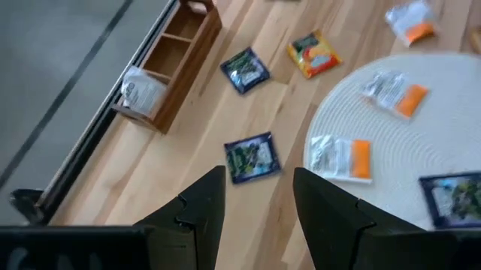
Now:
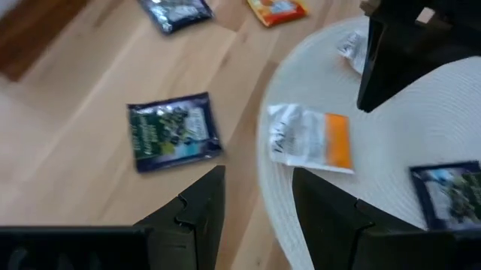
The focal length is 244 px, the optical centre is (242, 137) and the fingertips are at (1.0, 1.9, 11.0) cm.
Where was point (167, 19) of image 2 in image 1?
[241, 83]
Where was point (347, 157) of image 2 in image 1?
[368, 170]
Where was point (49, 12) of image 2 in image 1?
[178, 93]
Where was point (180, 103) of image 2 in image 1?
[254, 140]
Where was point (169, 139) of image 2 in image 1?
[249, 164]
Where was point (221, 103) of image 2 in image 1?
[279, 138]
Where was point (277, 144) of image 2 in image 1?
[317, 164]
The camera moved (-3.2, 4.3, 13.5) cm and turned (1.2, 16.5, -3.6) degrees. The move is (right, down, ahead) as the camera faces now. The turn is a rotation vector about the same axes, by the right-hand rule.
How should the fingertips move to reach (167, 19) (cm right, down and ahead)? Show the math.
In image 1: (241, 83)
Lens distortion: small
Corrected for the turn = (241, 83) rotated by (-1.2, -16.5, 3.6) degrees = (172, 84)
Disparity in y = 84 - 19 = 65 px
Pixels from centre = 84 - 137 = -53 px
Depth = (focal length * move down - pixels from centre * move ahead) / disparity = (244 * 4.3 - (-53) * 13.5) / 65 = (1049.2 - (-715.5)) / 65 = 1764.7 / 65 = 27.1 cm
Right of the camera ≈ -8.4 cm
Down from the camera ≈ -13.3 cm
From the fingertips = (right, down, depth) - fingertips = (-8.4, -13.3, 27.1) - (1.0, 1.9, 11.0) = (-9.4, -15.2, 16.1) cm
Would the fingertips close on that exact spot? no
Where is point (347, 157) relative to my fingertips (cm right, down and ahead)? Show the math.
In image 1: (368, 170)
Lens distortion: small
Corrected for the turn = (368, 170) rotated by (-1.2, -16.5, 3.6) degrees = (287, 177)
Disparity in x = 287 - 347 = -60 px
Pixels from centre = 287 - 242 = 45 px
Depth = (focal length * move right - pixels from centre * move ahead) / disparity = (244 * (-3.2) - 45 * 13.5) / (-60) = (-780.8 - 607.5) / (-60) = -1388.3 / (-60) = 23.1 cm
Right of the camera = (x - centre x) * depth / focal length = (347 - 242) * 23.1 / 244 = 9.9 cm
Down from the camera = (y - centre y) * depth / focal length = (157 - 137) * 23.1 / 244 = 1.9 cm
From the fingertips = (right, down, depth) - fingertips = (9.9, 1.9, 23.1) - (1.0, 1.9, 11.0) = (8.9, 0.0, 12.1) cm
Would the fingertips close on that exact spot? no
